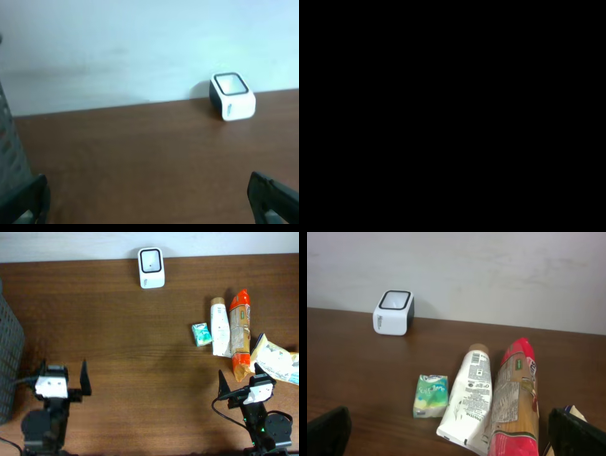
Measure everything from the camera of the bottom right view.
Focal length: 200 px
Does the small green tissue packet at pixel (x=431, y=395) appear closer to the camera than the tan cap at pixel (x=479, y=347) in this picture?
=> yep
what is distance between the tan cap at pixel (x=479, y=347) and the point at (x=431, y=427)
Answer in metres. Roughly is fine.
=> Roughly 0.17 m.
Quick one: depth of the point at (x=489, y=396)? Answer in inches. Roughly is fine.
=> 12 in from the camera.
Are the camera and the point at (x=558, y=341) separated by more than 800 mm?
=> nope
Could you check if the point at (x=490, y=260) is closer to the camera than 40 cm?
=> nope
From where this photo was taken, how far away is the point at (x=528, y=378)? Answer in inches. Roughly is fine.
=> 12 in from the camera.
